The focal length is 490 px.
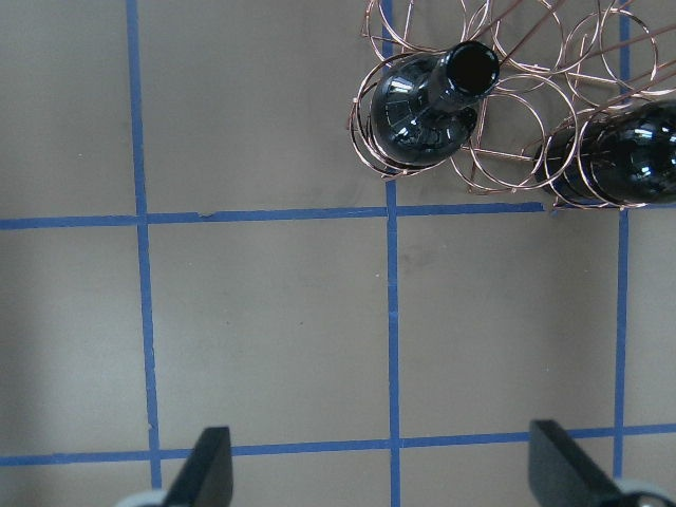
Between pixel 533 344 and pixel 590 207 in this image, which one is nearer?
pixel 590 207

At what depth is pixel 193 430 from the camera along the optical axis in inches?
19.43

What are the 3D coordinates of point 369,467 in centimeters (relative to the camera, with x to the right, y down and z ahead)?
(2.6, 22.5, 50.5)

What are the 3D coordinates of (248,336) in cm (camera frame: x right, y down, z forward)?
(-9.6, 8.6, 48.8)

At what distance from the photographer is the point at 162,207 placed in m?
0.474

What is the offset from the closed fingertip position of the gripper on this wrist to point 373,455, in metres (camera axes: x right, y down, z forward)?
(0.019, 0.152, 0.344)

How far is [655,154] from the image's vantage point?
1.057 ft

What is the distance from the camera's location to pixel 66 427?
487 mm

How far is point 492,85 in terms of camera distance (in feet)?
0.753

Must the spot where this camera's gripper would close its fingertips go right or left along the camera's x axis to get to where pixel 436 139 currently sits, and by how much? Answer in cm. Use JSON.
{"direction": "right", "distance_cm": 4.8}

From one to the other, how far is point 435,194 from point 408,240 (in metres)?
0.053

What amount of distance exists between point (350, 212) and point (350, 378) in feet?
0.552

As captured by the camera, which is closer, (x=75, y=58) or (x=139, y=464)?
(x=75, y=58)

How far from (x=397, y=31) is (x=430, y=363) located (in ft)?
1.087

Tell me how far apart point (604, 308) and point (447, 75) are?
1.243 ft

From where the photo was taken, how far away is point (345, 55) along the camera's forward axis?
1.542ft

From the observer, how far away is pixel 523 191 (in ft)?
1.602

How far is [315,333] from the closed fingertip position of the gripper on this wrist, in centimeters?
33.5

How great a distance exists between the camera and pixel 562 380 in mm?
506

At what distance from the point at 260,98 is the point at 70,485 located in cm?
43.3

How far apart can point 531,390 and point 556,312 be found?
8.5 centimetres

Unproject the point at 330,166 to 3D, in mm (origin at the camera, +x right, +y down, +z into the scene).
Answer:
(-14, -82, 478)

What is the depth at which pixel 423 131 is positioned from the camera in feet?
1.008

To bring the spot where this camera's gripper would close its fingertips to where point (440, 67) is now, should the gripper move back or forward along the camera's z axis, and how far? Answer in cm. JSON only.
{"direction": "forward", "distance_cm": 7.3}

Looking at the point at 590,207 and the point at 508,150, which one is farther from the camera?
the point at 508,150
